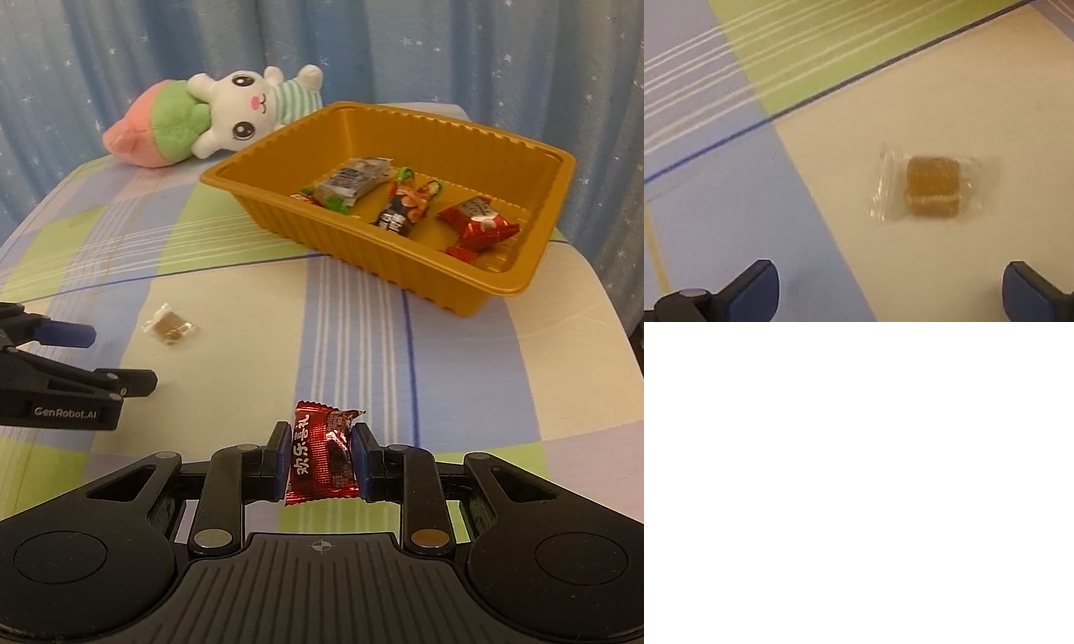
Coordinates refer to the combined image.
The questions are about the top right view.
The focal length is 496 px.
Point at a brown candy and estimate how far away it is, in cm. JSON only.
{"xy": [932, 179], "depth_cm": 18.6}
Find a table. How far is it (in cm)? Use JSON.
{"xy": [1037, 76], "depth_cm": 22.2}
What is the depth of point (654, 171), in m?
0.21
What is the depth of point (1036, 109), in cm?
21.2
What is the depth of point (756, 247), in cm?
18.7
